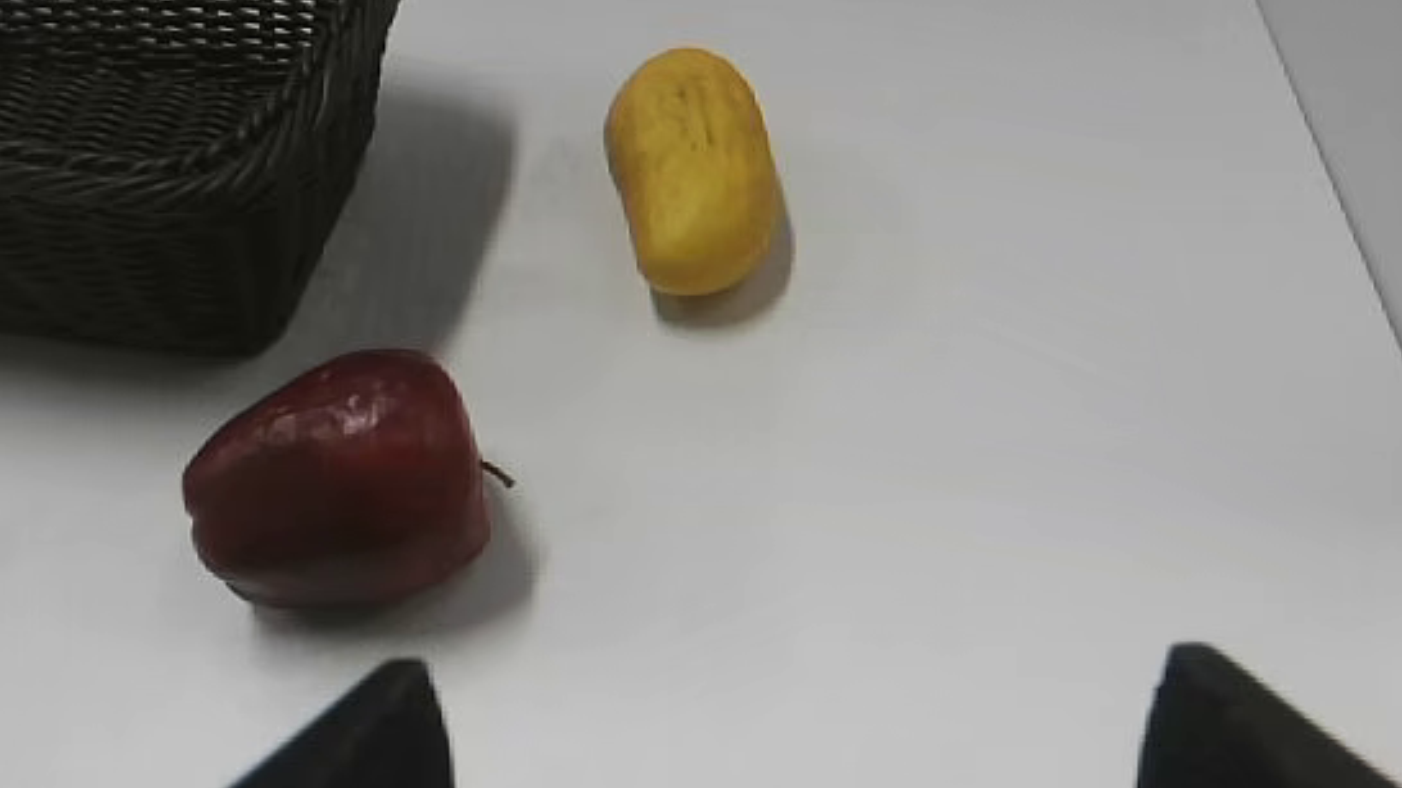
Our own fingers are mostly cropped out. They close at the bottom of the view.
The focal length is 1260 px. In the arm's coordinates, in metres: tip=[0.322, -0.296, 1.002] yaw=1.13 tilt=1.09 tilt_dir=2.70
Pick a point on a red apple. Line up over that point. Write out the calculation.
Red apple: at (337, 476)
Where the gripper would land: below the image
Error right in the image: about -0.119 m
Error up in the image: about 0.155 m
Image right, in the arm's axes = (cos(yaw), sin(yaw)) = (cos(1.13), sin(1.13)) = (0.427, 0.904)
Image up, in the arm's axes = (-sin(yaw), cos(yaw)) = (-0.904, 0.427)
Move = error right * image right + error up * image up = -0.119 * (0.427, 0.904) + 0.155 * (-0.904, 0.427) = (-0.191, -0.041) m
New position = tip + move = (0.322, -0.296) + (-0.191, -0.041) = (0.131, -0.337) m
Length of the move = sqrt((-0.191)^2 + (-0.041)^2) = 0.195 m
Already lined up (within 0.02 m)? 0.195 >= 0.02, so no
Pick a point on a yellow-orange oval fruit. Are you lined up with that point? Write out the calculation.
Yellow-orange oval fruit: at (689, 170)
Where the gripper would land: below the image
Error right in the image: about -0.035 m
Error up in the image: about 0.306 m
Image right, in the arm's axes = (cos(yaw), sin(yaw)) = (cos(1.13), sin(1.13)) = (0.427, 0.904)
Image up, in the arm's axes = (-sin(yaw), cos(yaw)) = (-0.904, 0.427)
Move = error right * image right + error up * image up = -0.035 * (0.427, 0.904) + 0.306 * (-0.904, 0.427) = (-0.292, 0.099) m
New position = tip + move = (0.322, -0.296) + (-0.292, 0.099) = (0.030, -0.197) m
Length of the move = sqrt((-0.292)^2 + 0.099^2) = 0.308 m
Lined up (within 0.02 m)? 0.308 >= 0.02, so no
